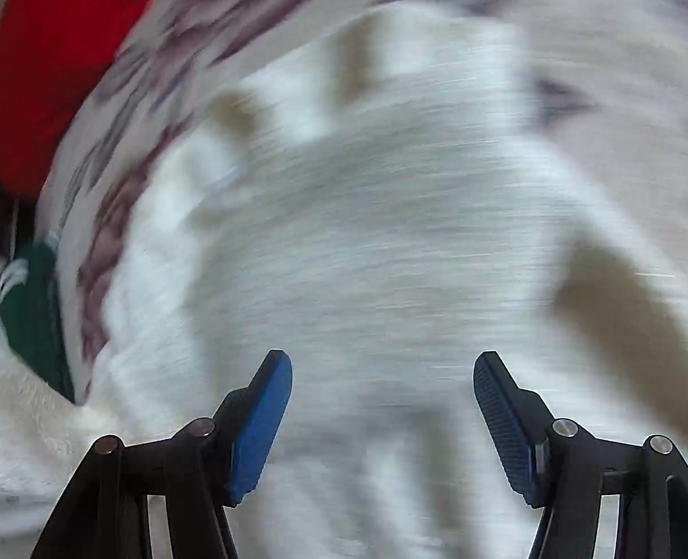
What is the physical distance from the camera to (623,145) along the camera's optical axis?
0.107 meters

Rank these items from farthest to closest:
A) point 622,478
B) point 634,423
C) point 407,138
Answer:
1. point 407,138
2. point 634,423
3. point 622,478

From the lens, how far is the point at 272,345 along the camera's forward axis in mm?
187

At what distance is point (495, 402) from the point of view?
8.3cm

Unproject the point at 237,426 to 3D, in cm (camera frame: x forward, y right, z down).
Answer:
(7.4, -2.5, 3.4)

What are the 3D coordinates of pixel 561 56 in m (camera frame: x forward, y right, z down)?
(0.120, 0.102, -0.109)

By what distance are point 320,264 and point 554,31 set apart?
175 millimetres

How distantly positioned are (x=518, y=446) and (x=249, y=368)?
0.531 ft

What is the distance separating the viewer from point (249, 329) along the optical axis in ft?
0.642

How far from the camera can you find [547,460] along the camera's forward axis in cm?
5.7

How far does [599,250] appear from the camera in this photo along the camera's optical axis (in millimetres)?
113

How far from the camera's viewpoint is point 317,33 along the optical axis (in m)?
0.196

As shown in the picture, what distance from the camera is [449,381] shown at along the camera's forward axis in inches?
5.44

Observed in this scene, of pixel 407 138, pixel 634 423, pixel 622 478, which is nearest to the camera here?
pixel 622 478

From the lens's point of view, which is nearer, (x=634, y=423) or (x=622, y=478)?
(x=622, y=478)

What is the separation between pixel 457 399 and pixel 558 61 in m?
0.166

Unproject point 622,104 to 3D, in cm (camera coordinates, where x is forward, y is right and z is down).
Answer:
(10.6, 12.4, -7.9)

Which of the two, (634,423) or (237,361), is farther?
(237,361)

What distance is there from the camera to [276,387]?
95 mm

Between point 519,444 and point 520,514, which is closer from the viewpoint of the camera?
point 519,444

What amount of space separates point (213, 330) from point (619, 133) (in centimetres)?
24.6

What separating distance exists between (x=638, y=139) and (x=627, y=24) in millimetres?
76

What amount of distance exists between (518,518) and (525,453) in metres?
0.095
